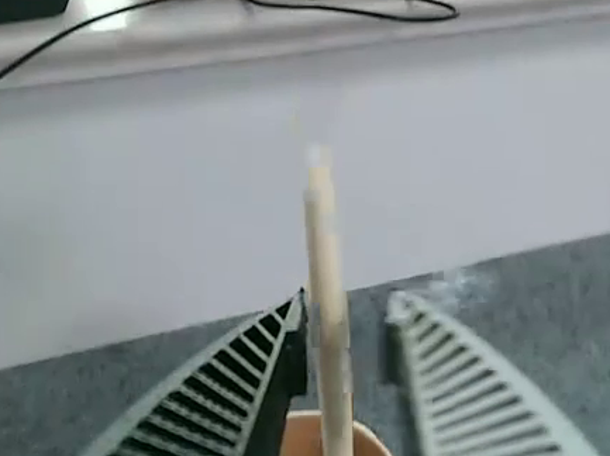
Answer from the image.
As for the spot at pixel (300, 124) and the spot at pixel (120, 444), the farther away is the spot at pixel (300, 124).
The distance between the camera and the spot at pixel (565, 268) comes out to 55 cm.
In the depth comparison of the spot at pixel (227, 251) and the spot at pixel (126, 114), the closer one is the spot at pixel (126, 114).
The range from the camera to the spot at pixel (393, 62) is 40 cm.
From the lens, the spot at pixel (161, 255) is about 46 cm away.
